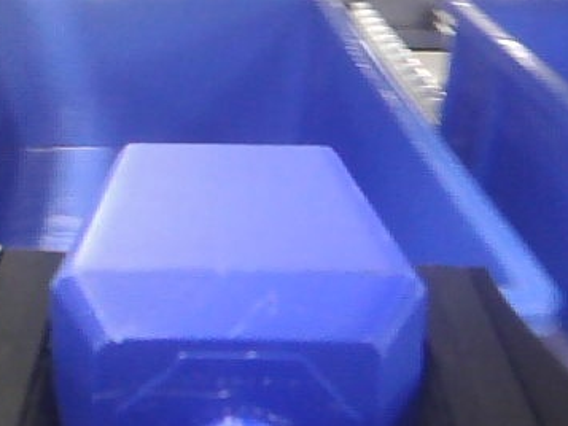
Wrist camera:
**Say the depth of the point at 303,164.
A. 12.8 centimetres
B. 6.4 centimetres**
A

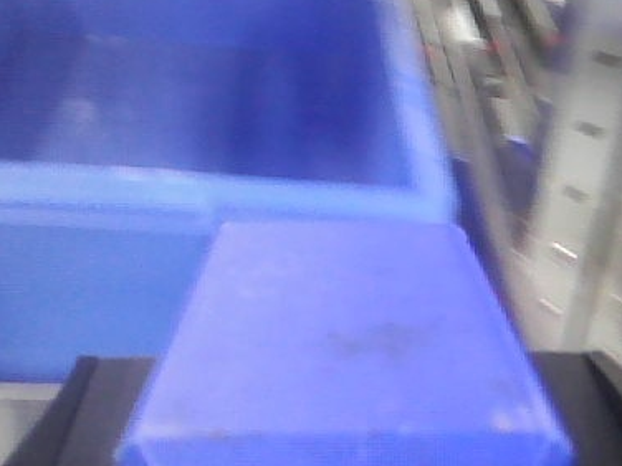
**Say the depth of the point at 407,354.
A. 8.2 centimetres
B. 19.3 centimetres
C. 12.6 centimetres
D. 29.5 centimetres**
A

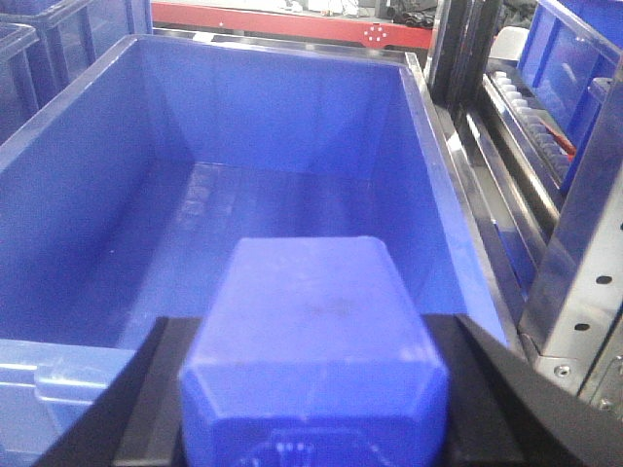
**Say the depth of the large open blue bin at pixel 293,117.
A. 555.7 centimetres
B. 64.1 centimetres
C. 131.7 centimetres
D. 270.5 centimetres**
B

